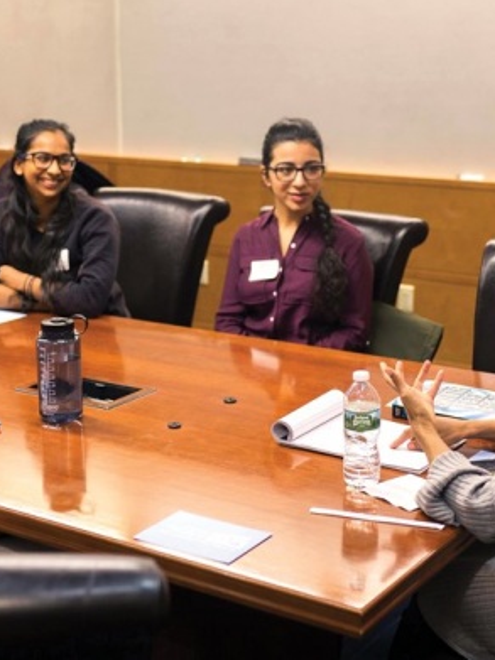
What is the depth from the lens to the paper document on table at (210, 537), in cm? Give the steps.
Opposite edges: (134, 537), (270, 534)
True span parallel to the image plane ≈ 21.4 cm
Span in pixels = √((270 - 134)² + (537 - 534)²) = 136 px
Focal length ≈ 1210 px
Depth = focal length × true span / span in pixels = 1210 × 21.4 / 136 = 190.4 cm
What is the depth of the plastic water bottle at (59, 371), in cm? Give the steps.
Opposite edges: (58, 316), (61, 426)
True span parallel to the image plane ≈ 22.5 cm
Span in pixels = √((61 - 58)² + (426 - 316)²) = 110 px
Depth = focal length × true span / span in pixels = 1210 × 22.5 / 110 = 247.5 cm
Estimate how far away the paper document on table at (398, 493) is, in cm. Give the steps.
Opposite edges: (363, 491), (419, 506)
True span parallel to the image plane ≈ 9.9 cm
Span in pixels = √((419 - 363)² + (506 - 491)²) = 58 px
Depth = focal length × true span / span in pixels = 1210 × 9.9 / 58 = 206.5 cm
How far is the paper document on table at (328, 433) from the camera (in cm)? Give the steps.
Opposite edges: (271, 427), (427, 463)
True span parallel to the image plane ≈ 31.2 cm
Span in pixels = √((427 - 271)² + (463 - 427)²) = 160 px
Depth = focal length × true span / span in pixels = 1210 × 31.2 / 160 = 235.9 cm
